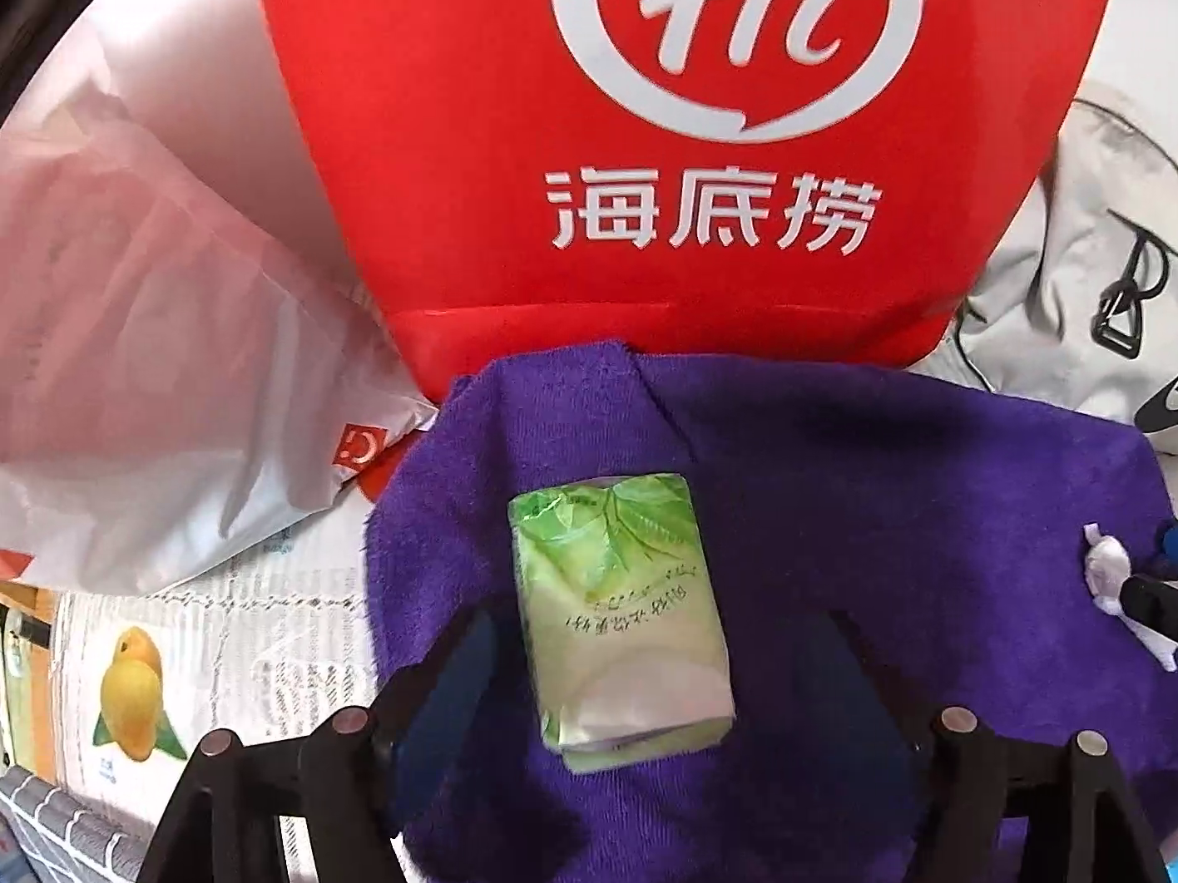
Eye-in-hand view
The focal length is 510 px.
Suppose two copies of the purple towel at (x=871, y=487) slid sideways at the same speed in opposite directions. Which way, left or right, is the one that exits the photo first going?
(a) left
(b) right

b

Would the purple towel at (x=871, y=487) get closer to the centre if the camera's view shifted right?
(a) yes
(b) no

a

